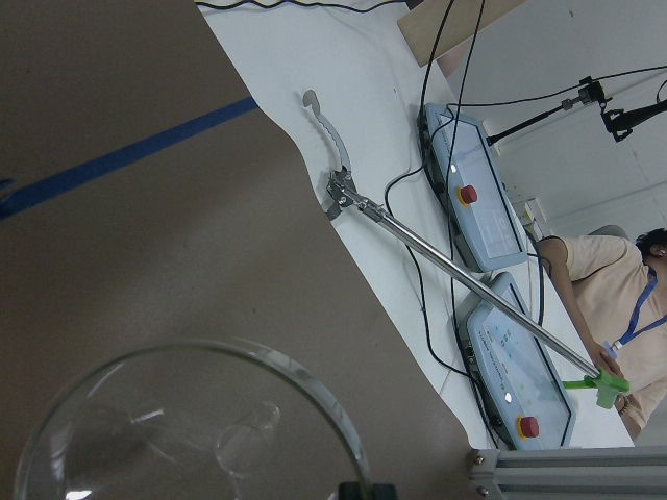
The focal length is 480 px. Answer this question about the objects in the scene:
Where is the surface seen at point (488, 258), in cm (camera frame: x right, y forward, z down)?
(24.5, 77.0, 0.9)

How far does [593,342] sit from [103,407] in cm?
128.5

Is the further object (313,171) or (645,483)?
(313,171)

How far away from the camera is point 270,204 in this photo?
0.349 metres

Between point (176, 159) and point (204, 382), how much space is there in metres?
0.140

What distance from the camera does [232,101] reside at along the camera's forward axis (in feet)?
1.157

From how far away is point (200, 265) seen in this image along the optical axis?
292 mm

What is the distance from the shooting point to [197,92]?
33.0cm

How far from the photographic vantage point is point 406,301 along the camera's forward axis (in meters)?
0.627

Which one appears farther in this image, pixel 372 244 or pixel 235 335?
pixel 372 244

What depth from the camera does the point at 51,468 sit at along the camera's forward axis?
7.68 inches

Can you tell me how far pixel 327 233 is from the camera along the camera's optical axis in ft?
1.268

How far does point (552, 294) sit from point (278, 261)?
0.887m

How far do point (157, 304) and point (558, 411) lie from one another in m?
0.761

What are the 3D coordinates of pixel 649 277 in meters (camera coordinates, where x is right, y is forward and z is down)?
(0.938, 1.436, 0.074)

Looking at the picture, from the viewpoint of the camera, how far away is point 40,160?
241mm

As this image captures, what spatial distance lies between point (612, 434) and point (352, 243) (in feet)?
2.885

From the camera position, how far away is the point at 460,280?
671mm

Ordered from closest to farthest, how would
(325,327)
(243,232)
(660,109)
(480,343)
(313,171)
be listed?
1. (243,232)
2. (325,327)
3. (313,171)
4. (480,343)
5. (660,109)

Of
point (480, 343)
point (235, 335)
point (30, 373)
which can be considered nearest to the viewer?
point (30, 373)

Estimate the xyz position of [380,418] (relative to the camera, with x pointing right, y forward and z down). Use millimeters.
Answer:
(36, 369, 126)

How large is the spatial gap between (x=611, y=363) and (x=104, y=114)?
133.9cm

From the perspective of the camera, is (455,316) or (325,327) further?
(455,316)
